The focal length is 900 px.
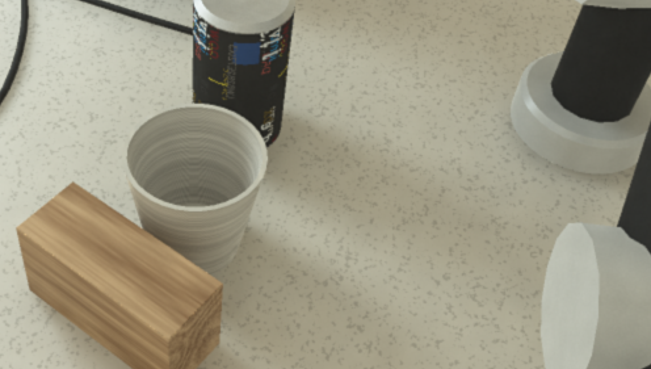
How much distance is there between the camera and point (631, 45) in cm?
61.0

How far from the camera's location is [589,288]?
15.72 inches

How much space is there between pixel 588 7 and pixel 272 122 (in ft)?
0.740

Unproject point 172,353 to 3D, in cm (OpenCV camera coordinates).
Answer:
(-8.3, 9.2, 48.8)

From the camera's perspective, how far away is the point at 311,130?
0.674 m

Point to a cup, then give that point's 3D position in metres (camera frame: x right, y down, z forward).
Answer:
[196, 175], at (-0.086, -0.006, 0.595)

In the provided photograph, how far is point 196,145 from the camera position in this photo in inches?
22.79

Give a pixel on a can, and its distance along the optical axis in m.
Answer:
(243, 46), 0.566 m

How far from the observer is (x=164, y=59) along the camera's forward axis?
70.7 centimetres

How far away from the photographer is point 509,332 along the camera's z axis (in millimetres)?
580

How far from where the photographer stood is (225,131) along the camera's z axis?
22.37 inches

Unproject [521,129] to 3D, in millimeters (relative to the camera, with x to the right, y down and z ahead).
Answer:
(144, -41, 685)

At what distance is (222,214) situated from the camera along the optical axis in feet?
1.698

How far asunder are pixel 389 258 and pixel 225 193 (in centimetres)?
11.6
